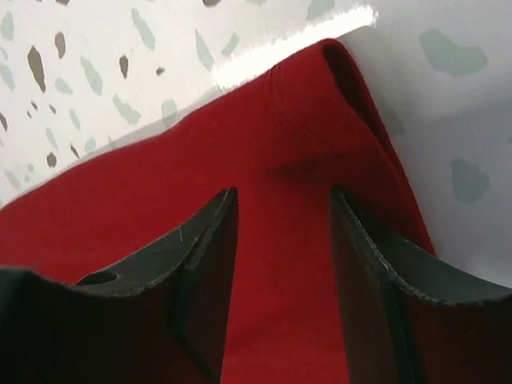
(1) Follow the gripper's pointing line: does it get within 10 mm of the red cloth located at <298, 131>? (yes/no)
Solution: no
